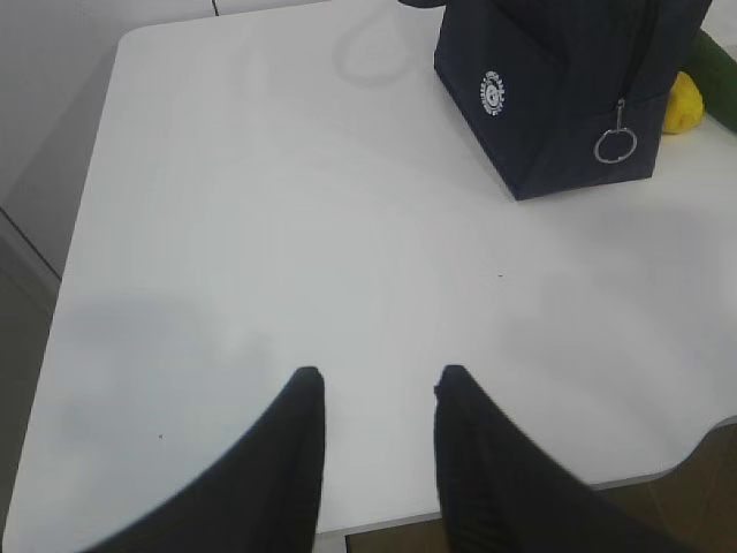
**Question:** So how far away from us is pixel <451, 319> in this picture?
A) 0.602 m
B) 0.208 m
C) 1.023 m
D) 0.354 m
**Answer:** D)

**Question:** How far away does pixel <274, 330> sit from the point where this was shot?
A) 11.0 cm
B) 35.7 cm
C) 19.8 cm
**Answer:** B)

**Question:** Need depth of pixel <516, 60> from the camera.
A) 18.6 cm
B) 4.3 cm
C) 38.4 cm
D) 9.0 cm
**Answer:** C)

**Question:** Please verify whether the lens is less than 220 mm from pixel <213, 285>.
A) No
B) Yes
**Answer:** A)

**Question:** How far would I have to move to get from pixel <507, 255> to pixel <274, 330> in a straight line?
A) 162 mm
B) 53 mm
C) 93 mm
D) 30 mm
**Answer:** A)

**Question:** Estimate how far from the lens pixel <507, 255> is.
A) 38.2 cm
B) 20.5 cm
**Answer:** A)

